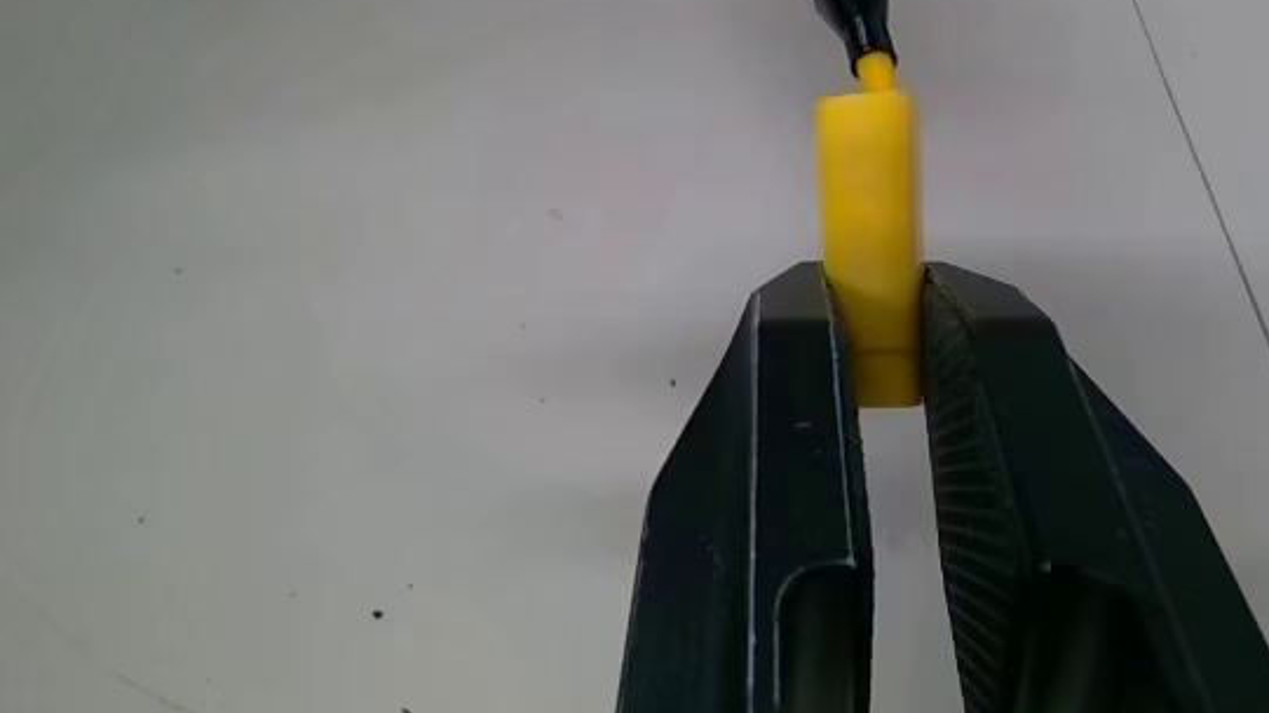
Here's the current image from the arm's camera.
What's the biggest dimension of the cap? (Unit: mm) Tell me briefly.
That's around 37 mm.
